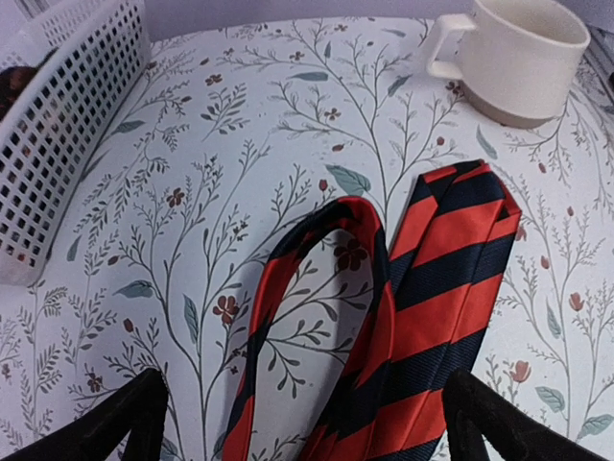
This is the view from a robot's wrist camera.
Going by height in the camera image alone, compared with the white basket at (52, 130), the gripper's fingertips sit lower.
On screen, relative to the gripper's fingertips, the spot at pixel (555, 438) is lower.
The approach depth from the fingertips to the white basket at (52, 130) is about 13 cm.
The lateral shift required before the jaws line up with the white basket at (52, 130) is 19 cm left.
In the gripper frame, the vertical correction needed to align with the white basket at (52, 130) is 7 cm up.
